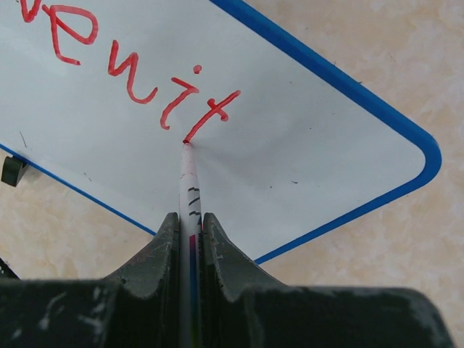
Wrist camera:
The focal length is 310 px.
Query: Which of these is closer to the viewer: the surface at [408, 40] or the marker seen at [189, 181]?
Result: the marker seen at [189, 181]
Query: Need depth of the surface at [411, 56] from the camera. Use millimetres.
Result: 335 mm
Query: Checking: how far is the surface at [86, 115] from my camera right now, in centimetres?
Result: 18.9 cm
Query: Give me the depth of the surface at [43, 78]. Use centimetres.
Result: 17.6 cm
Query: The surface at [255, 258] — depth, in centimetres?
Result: 28.0 cm
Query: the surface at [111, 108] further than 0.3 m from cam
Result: no
